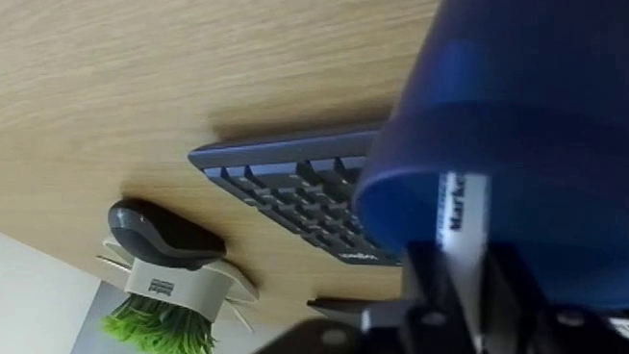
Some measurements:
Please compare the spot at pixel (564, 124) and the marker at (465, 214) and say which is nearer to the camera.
spot at pixel (564, 124)
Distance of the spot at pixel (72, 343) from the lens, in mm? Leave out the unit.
1086
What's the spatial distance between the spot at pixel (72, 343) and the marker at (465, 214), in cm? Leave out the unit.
104.2
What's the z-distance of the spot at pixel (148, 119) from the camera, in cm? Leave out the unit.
39.7
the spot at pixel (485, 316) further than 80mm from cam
yes
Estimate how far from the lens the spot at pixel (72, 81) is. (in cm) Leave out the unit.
37.9
